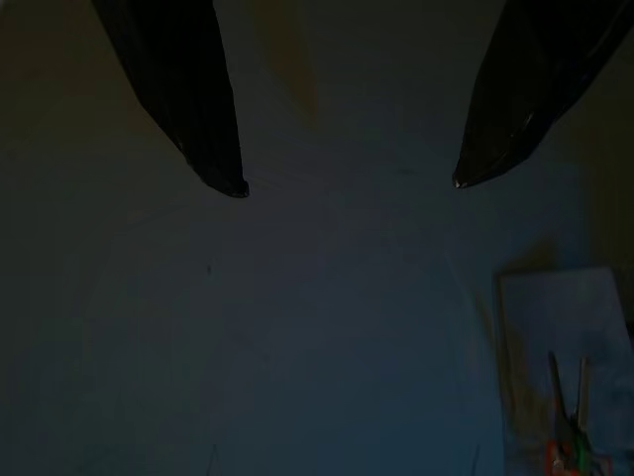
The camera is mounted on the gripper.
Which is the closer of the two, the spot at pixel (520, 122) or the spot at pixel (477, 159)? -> The spot at pixel (520, 122).
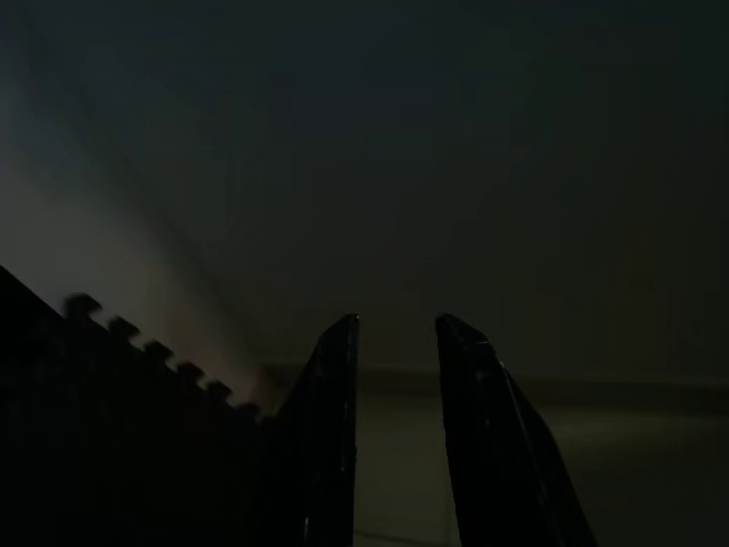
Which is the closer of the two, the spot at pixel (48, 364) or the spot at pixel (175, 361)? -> The spot at pixel (48, 364).
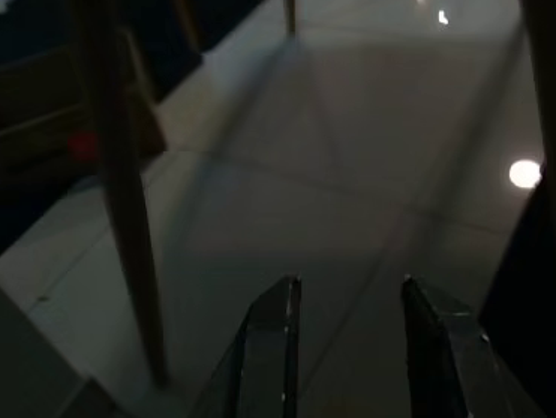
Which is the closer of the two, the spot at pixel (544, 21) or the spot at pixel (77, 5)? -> The spot at pixel (544, 21).
